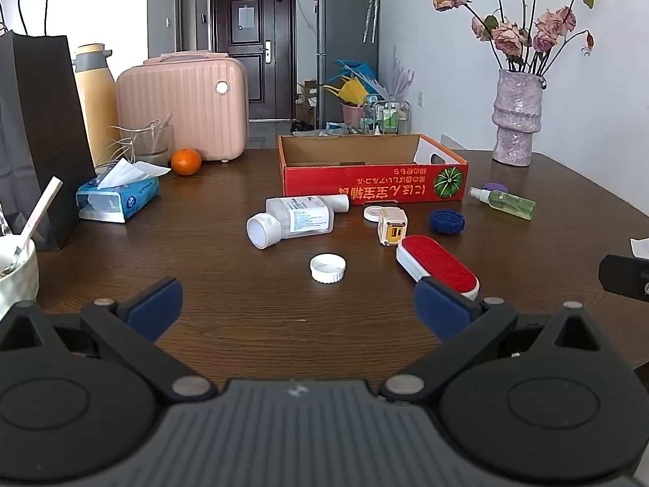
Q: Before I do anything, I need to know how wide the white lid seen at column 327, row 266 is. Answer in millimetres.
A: 41
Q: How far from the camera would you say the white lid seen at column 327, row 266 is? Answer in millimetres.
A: 428
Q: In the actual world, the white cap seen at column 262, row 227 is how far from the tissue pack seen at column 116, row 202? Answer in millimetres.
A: 259
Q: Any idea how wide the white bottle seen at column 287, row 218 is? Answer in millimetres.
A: 59
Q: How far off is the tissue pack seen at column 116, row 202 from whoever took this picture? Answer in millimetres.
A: 537
